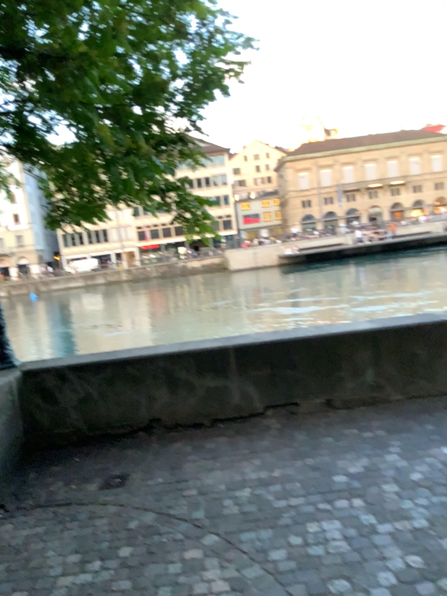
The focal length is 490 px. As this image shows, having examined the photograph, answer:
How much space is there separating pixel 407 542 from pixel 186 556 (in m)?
1.13

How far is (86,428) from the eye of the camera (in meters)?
4.55

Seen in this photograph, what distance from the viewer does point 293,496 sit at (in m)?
3.05

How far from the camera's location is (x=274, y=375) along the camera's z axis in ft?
14.5

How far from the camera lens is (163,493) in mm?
3350

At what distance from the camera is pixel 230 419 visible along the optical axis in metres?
4.49

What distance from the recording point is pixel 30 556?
9.22 feet

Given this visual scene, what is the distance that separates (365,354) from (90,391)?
8.20 feet

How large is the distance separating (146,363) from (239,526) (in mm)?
1954

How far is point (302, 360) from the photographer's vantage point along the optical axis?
4.39m

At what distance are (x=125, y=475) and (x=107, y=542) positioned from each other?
0.92 metres

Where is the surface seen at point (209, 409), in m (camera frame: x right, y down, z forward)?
(-0.12, 1.08, 4.48)

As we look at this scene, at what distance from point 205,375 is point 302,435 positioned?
101 centimetres

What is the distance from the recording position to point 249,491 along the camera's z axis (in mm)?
3193

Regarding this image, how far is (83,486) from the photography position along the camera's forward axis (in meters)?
3.67

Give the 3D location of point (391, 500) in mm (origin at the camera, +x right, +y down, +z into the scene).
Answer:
(969, 1201, 2826)

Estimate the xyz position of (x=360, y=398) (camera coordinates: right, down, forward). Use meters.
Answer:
(1.24, 0.96, 4.41)
